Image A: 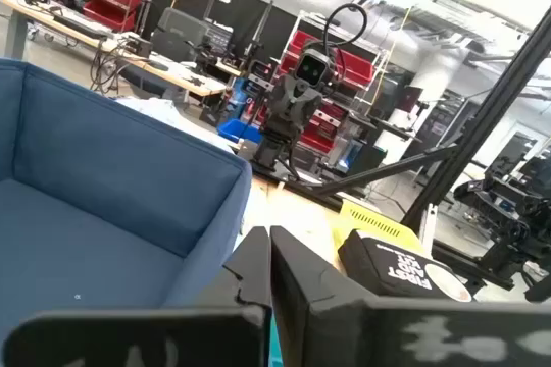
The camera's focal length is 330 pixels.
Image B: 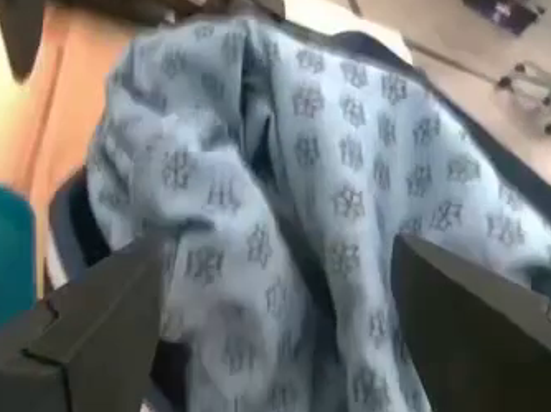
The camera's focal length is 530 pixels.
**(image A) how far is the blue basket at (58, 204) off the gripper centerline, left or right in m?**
0.208 m to the left

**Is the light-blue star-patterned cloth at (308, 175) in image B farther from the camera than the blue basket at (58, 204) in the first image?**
No

